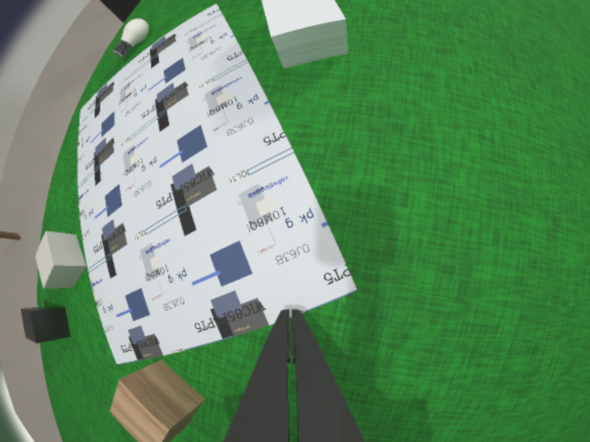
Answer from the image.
Q: Find the depth of the bulb seen at 131,36. [millimetres] Answer in JSON.
A: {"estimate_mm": 186}
Q: Now find how far the bulb seen at 131,36 is from the block seen at 154,403. [millimetres] Answer in JSON.
A: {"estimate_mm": 338}
Q: From the camera's point of view, is the surface at 467,112 more than 71 millimetres away? Answer in JSON.
A: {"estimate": true}
Q: how far away is the surface at 467,112 from the surface at 205,315
[millimetres] Answer in JSON.
A: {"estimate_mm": 213}
